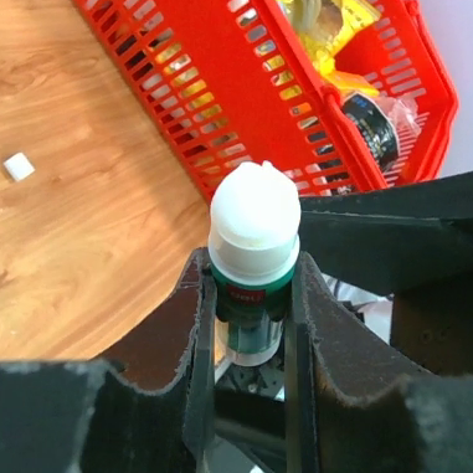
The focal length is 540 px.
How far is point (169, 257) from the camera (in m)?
0.601
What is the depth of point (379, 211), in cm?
15.8
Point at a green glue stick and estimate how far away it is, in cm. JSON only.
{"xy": [256, 209], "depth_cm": 10.0}
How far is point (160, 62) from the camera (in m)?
0.571
